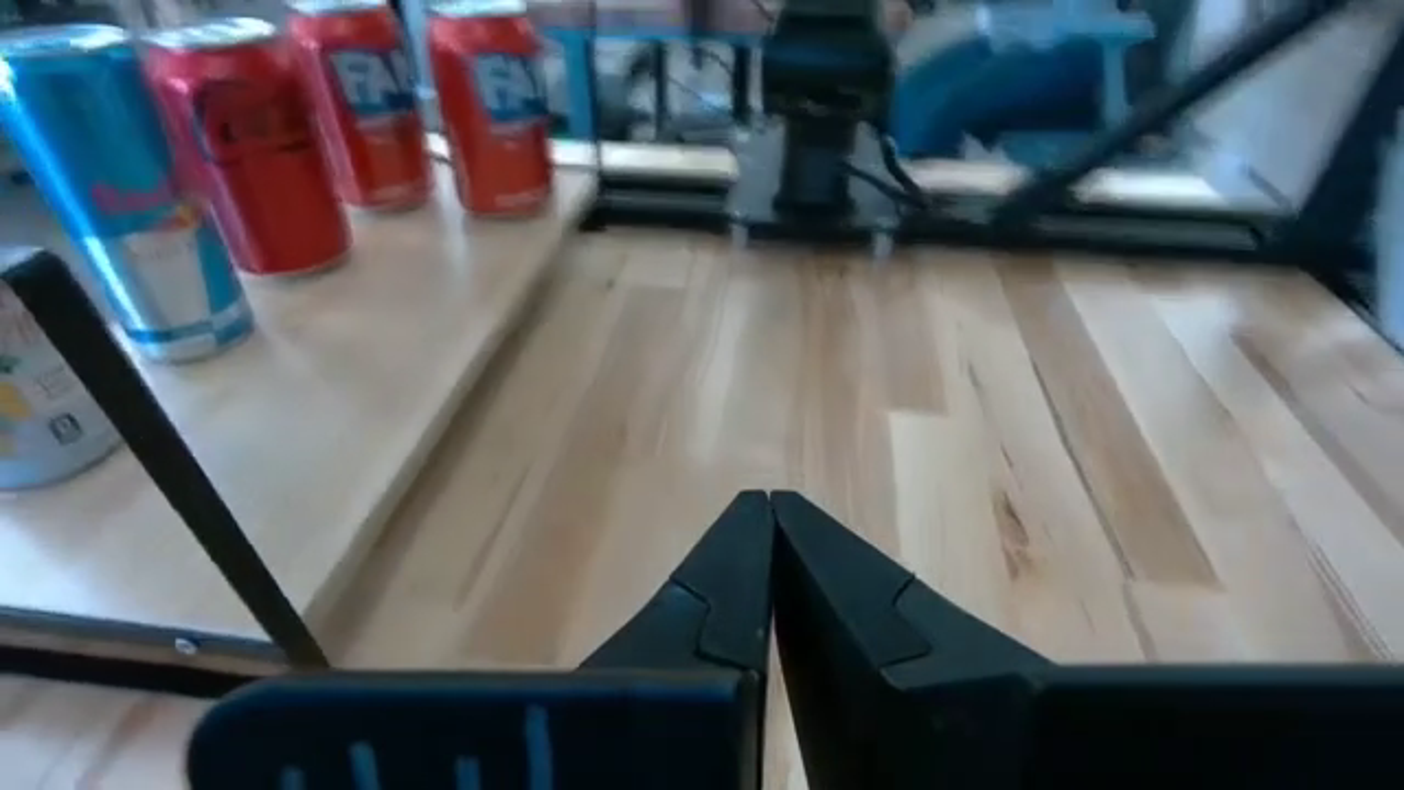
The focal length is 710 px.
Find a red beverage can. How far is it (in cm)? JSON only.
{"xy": [485, 44], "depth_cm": 39.6}
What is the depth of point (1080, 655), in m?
0.266
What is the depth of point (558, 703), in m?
0.035
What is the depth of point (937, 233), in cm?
53.1
